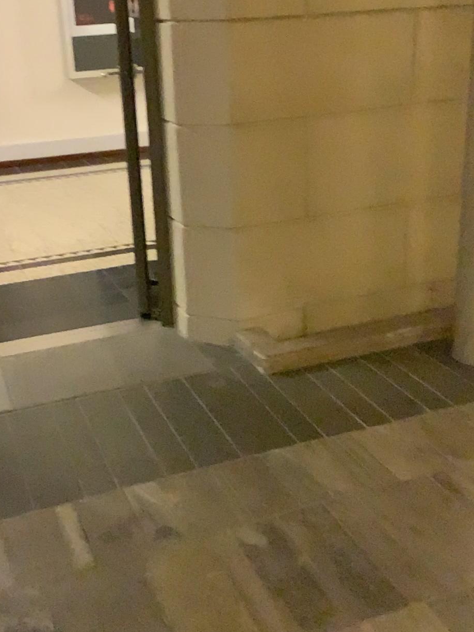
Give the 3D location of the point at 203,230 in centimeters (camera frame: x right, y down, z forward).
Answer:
(-14, -35, 330)

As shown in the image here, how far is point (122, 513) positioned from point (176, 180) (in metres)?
1.42

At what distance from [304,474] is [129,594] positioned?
0.70 metres

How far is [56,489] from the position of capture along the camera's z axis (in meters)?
2.50

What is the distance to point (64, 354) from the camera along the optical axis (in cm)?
338

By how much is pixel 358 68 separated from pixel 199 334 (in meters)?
1.27

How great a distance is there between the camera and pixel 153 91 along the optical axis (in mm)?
3291

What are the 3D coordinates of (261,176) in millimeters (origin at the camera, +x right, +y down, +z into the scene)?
(97, -554, 3231)

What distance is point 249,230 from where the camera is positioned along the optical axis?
329 cm

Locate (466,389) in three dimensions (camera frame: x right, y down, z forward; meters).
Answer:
(0.84, 0.27, 3.05)

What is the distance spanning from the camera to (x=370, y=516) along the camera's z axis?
2.36m

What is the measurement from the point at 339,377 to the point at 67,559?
1.33m

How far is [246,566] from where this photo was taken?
217cm

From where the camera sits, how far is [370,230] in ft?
11.5

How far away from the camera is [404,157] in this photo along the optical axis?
3464mm

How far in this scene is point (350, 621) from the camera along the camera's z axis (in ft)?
6.53

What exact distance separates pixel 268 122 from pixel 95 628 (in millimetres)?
1966
